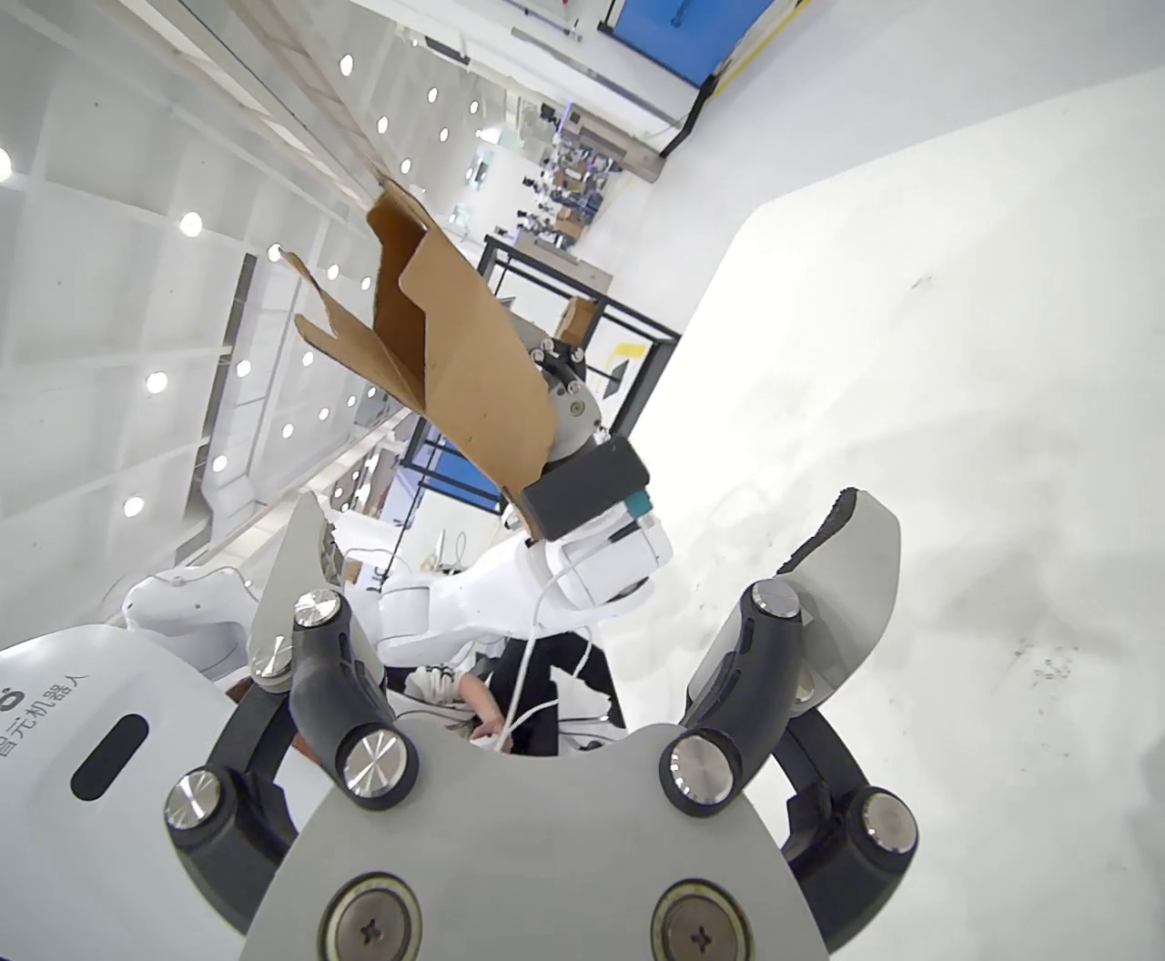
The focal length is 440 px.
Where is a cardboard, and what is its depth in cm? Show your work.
Position in the image: (442, 348)
Edge pixels: (387, 391), (496, 299)
Size in the image = √((496 − 387)² + (391 − 299)²) = 143 px
True size ≈ 7.9 cm
Distance = focal length × true size ÷ size in the image = 440 × 7.9 ÷ 143 = 24.3 cm
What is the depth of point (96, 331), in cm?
266.9
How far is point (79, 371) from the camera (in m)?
2.651
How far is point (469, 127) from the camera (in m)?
4.987
